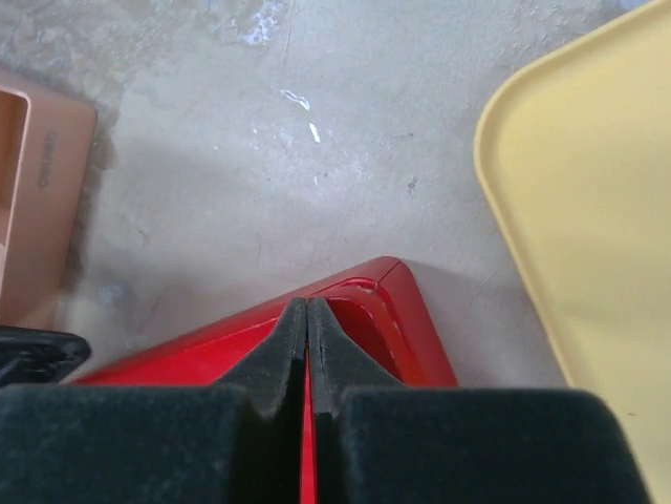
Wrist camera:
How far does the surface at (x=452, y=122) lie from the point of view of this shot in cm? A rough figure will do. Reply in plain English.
Maybe 20 cm.
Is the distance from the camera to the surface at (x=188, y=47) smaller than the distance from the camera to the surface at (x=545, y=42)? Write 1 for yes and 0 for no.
0
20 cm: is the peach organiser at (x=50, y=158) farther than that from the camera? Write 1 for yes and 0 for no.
1
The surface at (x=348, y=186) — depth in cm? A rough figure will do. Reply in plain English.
22 cm from the camera.
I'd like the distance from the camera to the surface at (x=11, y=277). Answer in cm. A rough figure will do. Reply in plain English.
Roughly 24 cm from the viewpoint.
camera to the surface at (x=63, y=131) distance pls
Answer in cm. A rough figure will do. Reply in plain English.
24 cm from the camera.
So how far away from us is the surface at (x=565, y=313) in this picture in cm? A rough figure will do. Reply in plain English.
20 cm.
